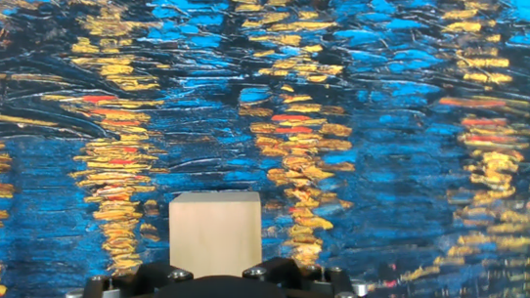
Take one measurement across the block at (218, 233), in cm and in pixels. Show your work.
Real span ≈ 5.7 cm
Opposite edges: (170, 235), (260, 233)
Apparent span = sqrt((260 - 170)^2 + (235 - 233)^2) = 90 px
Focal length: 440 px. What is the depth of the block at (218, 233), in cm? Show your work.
Distance from the camera = focal length * real span / apparent span = 440 * 5.7 / 90 = 27.9 cm
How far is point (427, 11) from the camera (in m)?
0.325
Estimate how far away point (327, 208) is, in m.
0.333
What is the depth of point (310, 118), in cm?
33.2
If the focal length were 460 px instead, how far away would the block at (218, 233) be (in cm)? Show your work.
Distance from the camera = focal length * real span / apparent span = 460 * 5.7 / 90 = 29.1 cm
